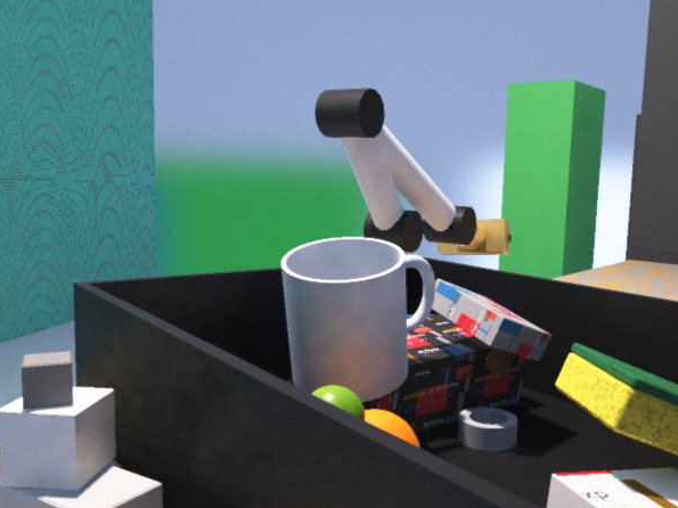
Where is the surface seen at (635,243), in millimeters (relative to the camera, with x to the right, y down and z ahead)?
(384, -14, 830)

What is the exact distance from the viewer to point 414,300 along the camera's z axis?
0.800 m

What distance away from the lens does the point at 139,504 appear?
0.386m

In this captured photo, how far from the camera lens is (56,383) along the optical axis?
0.394m

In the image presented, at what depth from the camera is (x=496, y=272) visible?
0.707m

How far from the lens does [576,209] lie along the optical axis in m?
2.026

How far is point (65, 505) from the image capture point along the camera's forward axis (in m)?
0.373

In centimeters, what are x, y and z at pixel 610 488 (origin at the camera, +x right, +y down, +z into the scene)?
(13.7, 11.9, 32.4)

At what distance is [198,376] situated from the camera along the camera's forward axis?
0.383 m

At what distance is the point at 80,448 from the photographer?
390 millimetres

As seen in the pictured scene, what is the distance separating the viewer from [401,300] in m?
0.484

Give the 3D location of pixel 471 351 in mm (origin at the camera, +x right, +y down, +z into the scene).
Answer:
(117, 86, 577)
